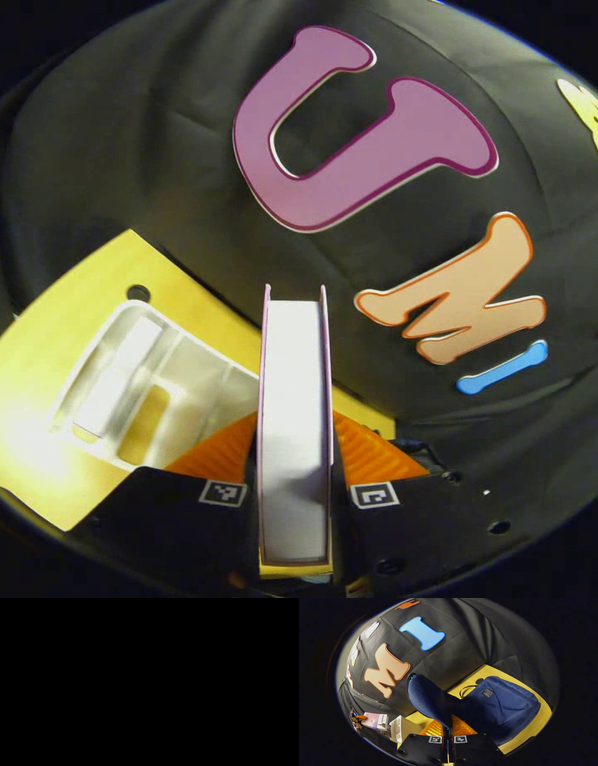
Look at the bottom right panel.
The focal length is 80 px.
Is the spot at pixel (421,655) in front of the spot at pixel (478,673), as seen from the camera? (Y/N)
Answer:
Y
What is the depth value of the spot at pixel (406,714) in inches?
Answer:
24.0 inches
What distance is the spot at pixel (457,660) from the camera at in inches?
Answer:
17.0 inches
Can you tell how far the spot at pixel (395,706) is from the camera in inches?
Answer:
20.4 inches
In the actual world, the spot at pixel (404,711) is how far from the spot at pixel (456,675) in inches?
Answer:
23.6 inches
